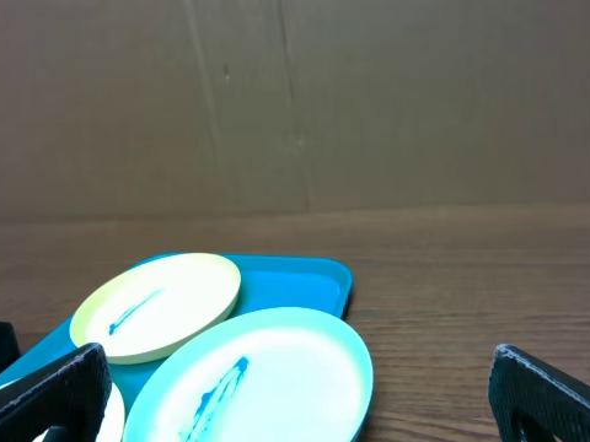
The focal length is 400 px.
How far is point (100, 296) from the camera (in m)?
0.47
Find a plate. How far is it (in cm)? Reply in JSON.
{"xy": [267, 381], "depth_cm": 32.8}
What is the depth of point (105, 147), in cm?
70.9
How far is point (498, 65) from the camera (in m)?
0.50
